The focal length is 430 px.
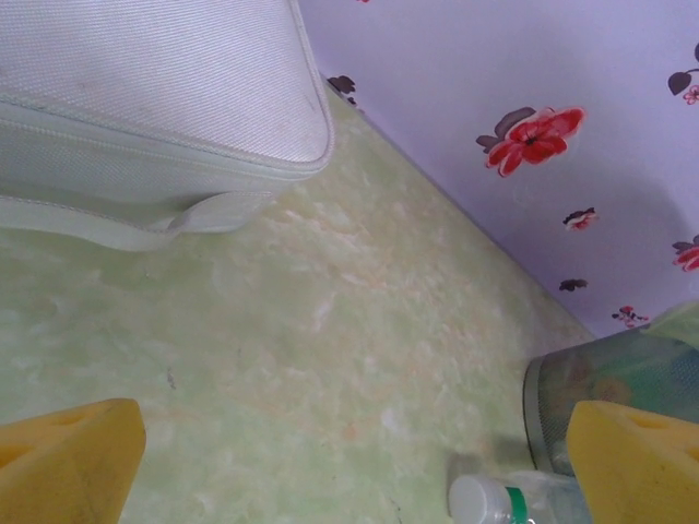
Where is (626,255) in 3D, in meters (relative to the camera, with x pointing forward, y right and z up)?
(0.628, 0.409, 0.008)

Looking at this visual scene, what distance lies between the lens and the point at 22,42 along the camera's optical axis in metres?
0.151

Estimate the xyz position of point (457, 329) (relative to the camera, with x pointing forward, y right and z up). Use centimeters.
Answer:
(44.6, 11.2, -7.0)

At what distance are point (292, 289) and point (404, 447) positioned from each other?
5.91 inches

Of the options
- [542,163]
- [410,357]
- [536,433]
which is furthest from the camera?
[542,163]

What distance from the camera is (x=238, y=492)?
0.233 metres

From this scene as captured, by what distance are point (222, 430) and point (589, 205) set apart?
0.541 metres

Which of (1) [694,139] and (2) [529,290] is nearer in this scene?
(1) [694,139]

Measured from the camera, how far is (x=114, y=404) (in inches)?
3.38

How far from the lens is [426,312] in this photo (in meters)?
0.420

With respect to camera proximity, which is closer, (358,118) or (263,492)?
(263,492)

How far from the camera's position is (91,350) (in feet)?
0.690

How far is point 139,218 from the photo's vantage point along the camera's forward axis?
0.216m

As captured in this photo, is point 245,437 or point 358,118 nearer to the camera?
point 245,437

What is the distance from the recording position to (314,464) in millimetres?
271

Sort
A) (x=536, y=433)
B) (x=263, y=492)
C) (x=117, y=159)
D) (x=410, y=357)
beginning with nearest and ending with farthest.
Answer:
(x=117, y=159)
(x=263, y=492)
(x=410, y=357)
(x=536, y=433)

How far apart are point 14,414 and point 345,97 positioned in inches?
17.07

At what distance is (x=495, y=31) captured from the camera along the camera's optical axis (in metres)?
0.427

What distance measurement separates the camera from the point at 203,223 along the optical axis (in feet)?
0.851

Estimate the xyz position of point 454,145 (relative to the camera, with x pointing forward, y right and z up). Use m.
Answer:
(0.533, 0.131, 0.144)

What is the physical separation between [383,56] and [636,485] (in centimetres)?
46.8

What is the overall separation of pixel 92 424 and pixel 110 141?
121mm

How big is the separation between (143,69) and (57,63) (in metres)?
0.034
